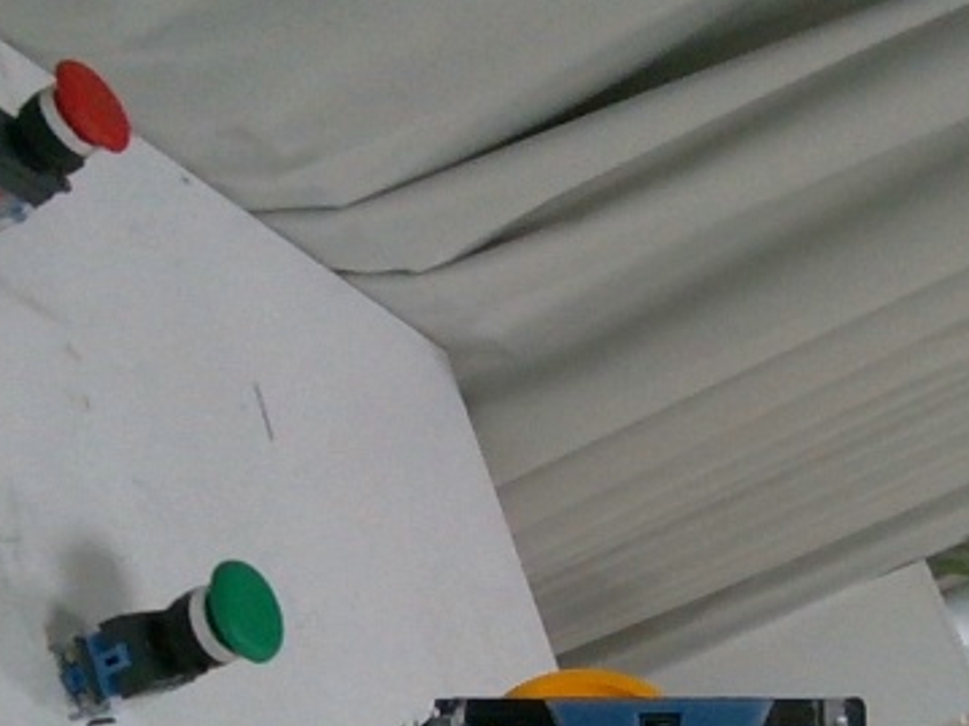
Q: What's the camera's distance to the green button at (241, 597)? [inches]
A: 14.8 in
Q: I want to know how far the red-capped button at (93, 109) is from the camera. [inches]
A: 16.5 in
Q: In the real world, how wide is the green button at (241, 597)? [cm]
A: 3.5 cm
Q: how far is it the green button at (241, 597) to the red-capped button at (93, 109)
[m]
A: 0.205 m
